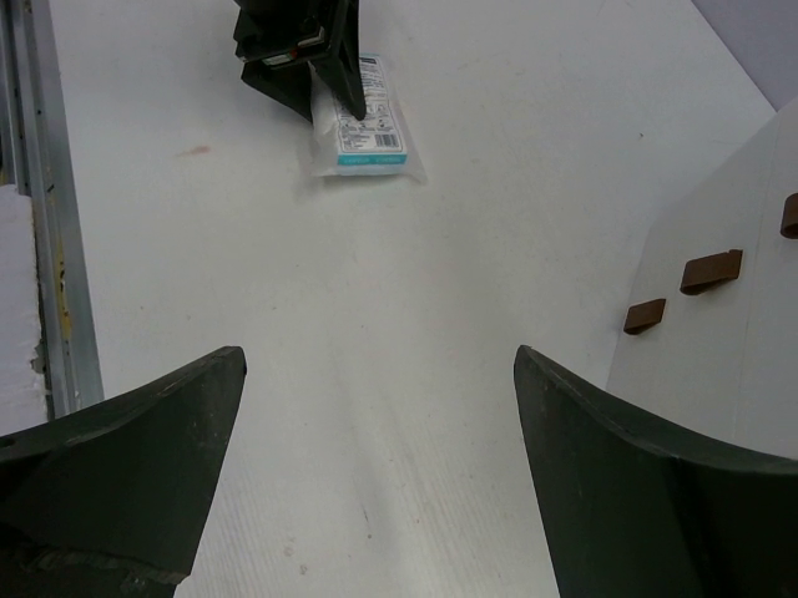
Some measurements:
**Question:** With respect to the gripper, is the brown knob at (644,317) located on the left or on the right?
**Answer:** Right

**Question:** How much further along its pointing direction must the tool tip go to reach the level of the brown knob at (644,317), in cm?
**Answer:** 14.3 cm

